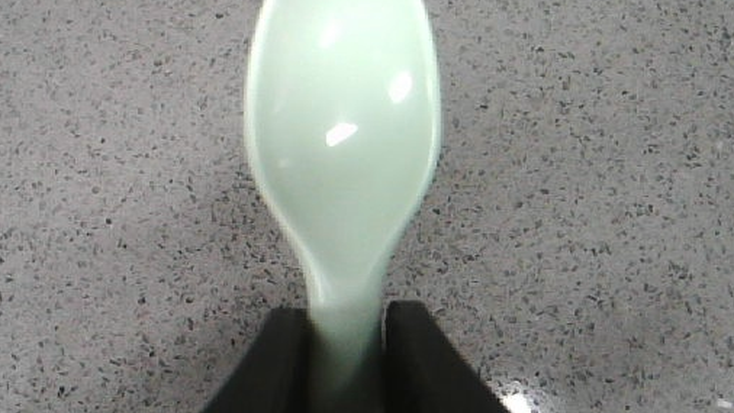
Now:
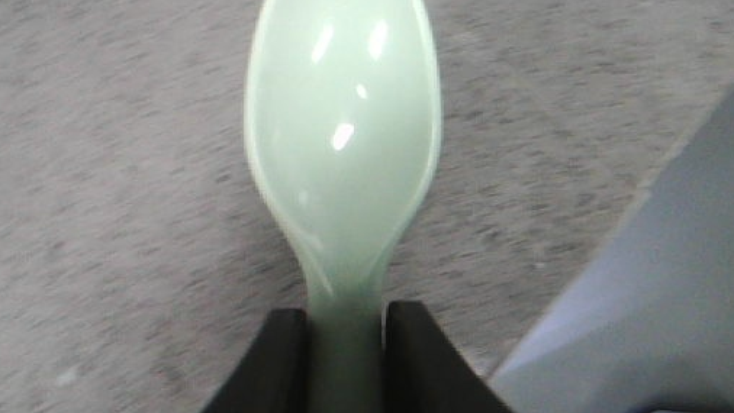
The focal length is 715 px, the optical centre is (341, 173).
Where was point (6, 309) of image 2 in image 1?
[682, 68]
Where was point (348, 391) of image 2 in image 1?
moved
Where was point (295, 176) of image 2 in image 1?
moved
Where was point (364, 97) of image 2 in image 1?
moved
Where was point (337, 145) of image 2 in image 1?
moved
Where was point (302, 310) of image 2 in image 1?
on the gripper
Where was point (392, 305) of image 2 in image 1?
on the gripper
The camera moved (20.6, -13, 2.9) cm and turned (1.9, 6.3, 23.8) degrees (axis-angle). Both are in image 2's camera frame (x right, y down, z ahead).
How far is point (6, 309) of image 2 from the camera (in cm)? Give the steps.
In image 1: (682, 68)
Lens distortion: small
Corrected for the turn = (682, 68) rotated by (-1.9, -6.3, -23.8) degrees = (528, -12)
Parallax in x = 528 - 6 = 522 px
Pixels from centre = 528 - 341 = 187 px
Depth = (focal length * move right - pixels from centre * move ahead) / parallax = (715 * 20.6 - 187 * 2.9) / 522 = (14729 - 542.3) / 522 = 14186.7 / 522 = 27.2 cm
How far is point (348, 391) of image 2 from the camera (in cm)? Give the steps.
In image 1: it moved, so can't triangulate
Depth by eye ~ 11.3 cm
